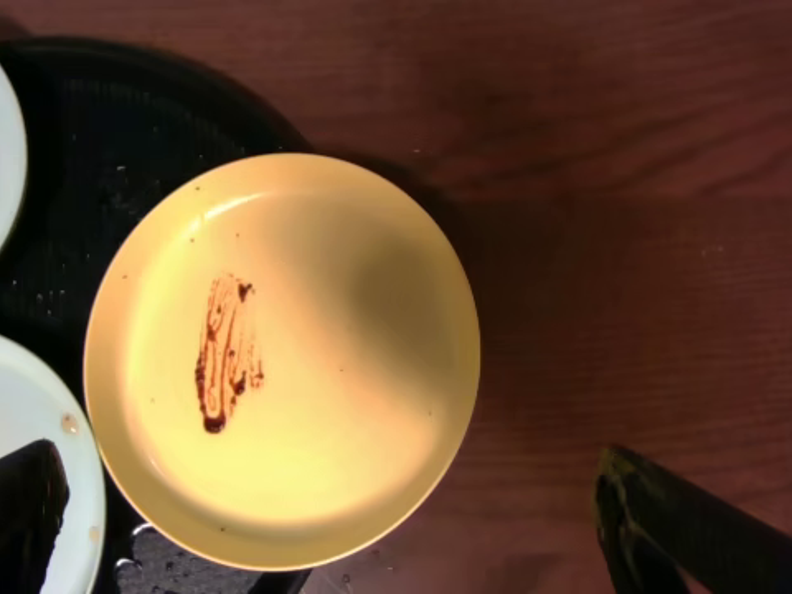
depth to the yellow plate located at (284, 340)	26.0 cm
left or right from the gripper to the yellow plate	left
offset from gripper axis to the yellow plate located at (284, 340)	left 1.9 cm; down 5.7 cm
